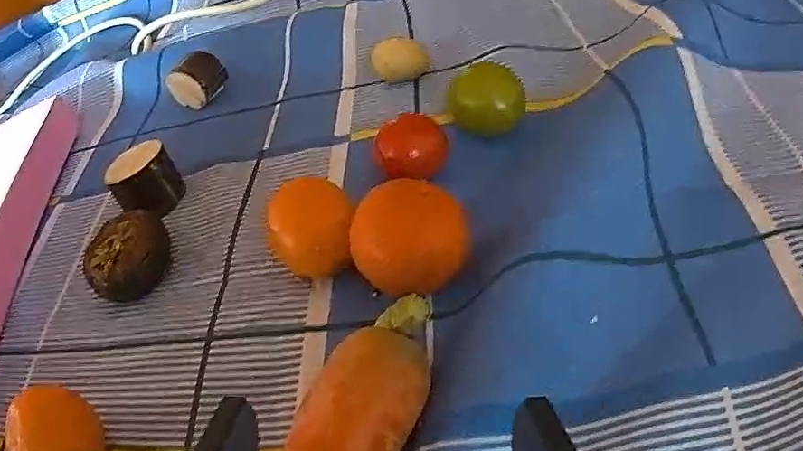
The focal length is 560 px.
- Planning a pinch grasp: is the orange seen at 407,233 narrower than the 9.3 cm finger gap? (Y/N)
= Y.
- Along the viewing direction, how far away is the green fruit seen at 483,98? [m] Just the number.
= 0.219
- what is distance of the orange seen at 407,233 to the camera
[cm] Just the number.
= 17.0
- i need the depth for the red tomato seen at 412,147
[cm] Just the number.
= 21.4
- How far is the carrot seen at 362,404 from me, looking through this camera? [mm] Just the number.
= 142
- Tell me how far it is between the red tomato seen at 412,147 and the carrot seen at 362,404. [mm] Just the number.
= 110
